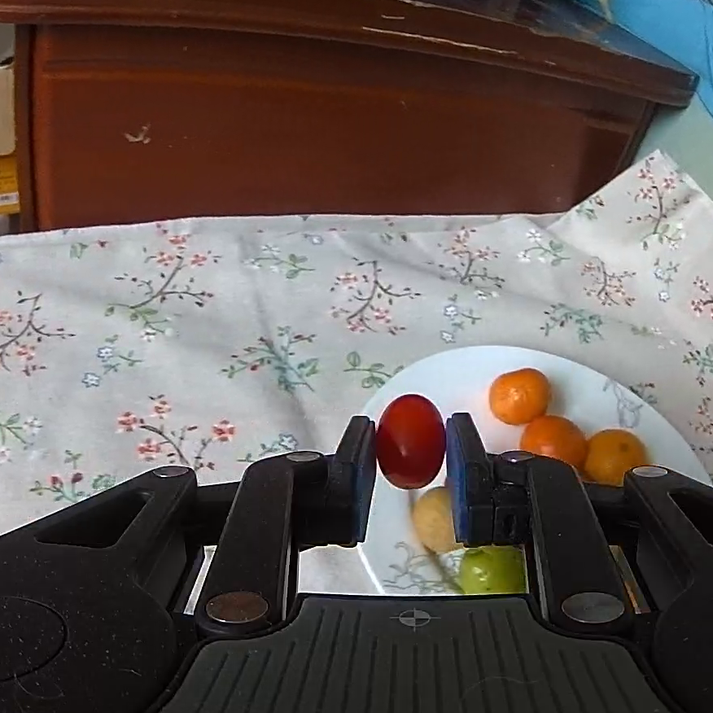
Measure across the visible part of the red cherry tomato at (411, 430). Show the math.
Actual span ≈ 2.3 cm
Endpoints: (411, 395), (411, 489)
Span in the image = 489 - 395 = 94 px
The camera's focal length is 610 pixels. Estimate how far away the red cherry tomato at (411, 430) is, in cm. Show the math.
Depth = focal length × actual span / span in the image = 610 × 2.3 / 94 = 14.9 cm
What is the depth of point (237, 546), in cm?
7.4
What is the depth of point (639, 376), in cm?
38.8
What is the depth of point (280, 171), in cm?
36.5
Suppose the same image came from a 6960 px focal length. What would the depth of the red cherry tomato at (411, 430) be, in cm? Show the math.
Depth = focal length × actual span / span in the image = 6960 × 2.3 / 94 = 170.3 cm
